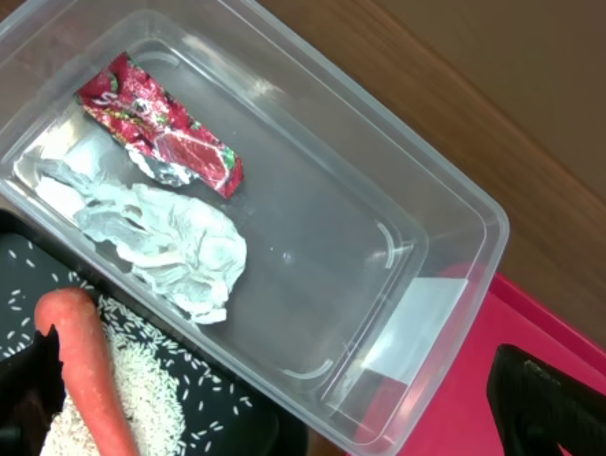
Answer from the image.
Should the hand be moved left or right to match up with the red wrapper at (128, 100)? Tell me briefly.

The red wrapper at (128, 100) is positioned to the gripper's left.

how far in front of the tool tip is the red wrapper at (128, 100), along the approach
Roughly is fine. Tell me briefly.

The axial distance from the jaws to the red wrapper at (128, 100) is 11 inches.

